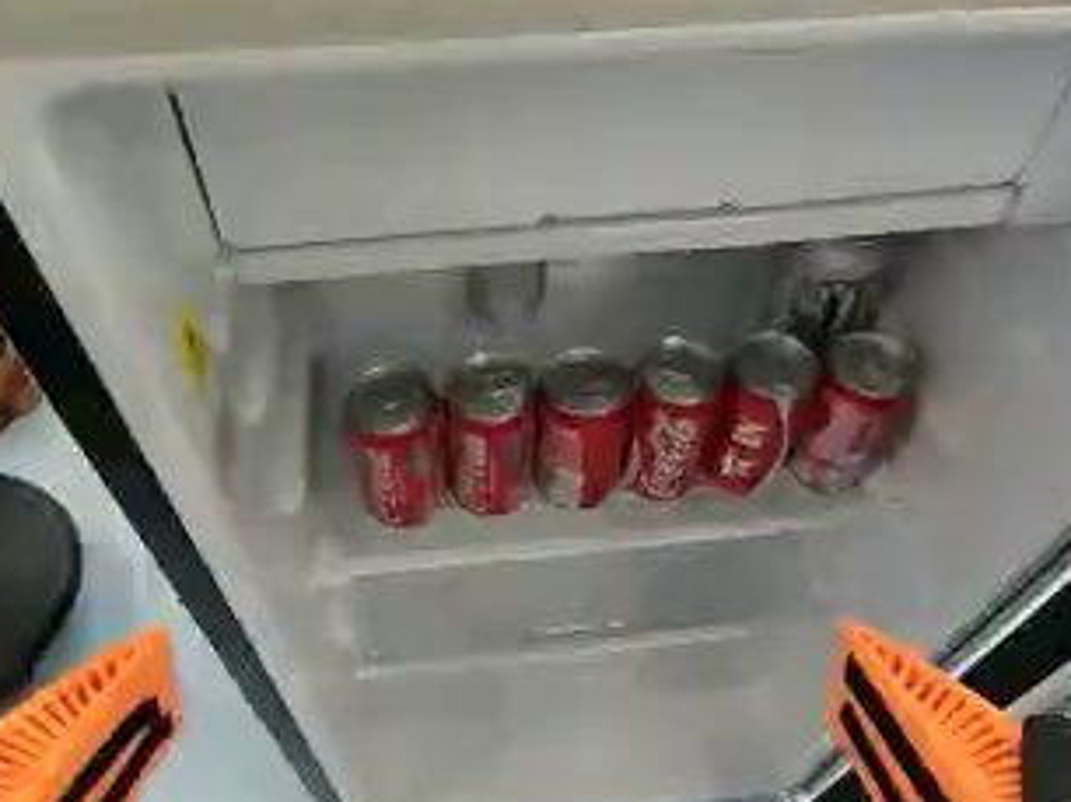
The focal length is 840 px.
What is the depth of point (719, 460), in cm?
54.8
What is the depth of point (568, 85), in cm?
28.4
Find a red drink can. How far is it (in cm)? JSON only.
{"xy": [488, 393], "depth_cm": 49.2}
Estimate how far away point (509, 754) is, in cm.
83.9
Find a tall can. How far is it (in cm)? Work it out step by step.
Location: (848, 422)
Endpoints: (820, 487), (888, 334)
Apparent span = sqrt((888 - 820)^2 + (487 - 334)^2) = 167 px
Real span ≈ 10.6 cm
Depth = focal length * real span / apparent span = 840 * 10.6 / 167 = 53.3 cm
